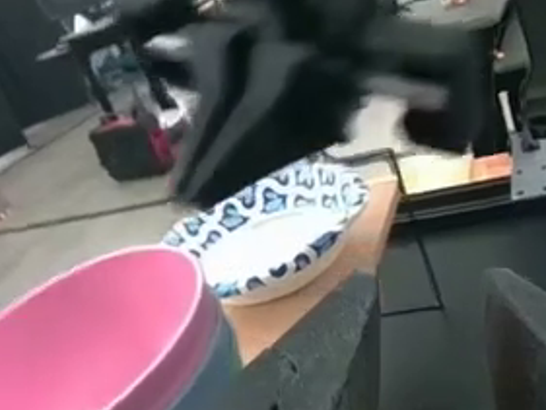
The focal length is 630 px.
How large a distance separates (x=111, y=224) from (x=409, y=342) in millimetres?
3289

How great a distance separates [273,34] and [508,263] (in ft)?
1.503

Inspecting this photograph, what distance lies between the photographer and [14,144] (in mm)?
5400

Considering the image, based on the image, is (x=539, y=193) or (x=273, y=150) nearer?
(x=273, y=150)

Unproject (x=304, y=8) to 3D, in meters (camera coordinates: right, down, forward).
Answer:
(0.014, -0.085, 0.270)

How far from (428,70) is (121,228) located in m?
3.496

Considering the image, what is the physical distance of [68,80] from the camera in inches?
208.21

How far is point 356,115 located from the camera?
0.933 ft

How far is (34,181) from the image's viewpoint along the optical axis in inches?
200.87

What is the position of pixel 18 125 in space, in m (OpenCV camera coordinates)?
(-2.016, -0.651, 5.428)

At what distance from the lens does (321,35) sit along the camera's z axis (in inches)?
10.77

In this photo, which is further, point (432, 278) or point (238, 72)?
point (432, 278)

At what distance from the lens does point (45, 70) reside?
525.5 centimetres

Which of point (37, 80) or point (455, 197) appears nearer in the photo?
point (455, 197)

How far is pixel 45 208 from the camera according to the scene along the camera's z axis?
14.497ft

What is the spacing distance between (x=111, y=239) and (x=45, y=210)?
105.5cm

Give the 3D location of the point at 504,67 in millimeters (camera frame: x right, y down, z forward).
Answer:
(392, -235, 1016)

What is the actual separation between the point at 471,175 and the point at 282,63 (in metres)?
0.636

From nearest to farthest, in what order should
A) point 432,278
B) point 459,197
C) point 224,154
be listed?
1. point 224,154
2. point 432,278
3. point 459,197

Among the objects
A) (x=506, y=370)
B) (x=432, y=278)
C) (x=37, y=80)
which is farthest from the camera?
(x=37, y=80)

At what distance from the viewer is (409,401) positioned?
540mm

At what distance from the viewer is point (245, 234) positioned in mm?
559

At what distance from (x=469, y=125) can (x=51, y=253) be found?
12.013 ft
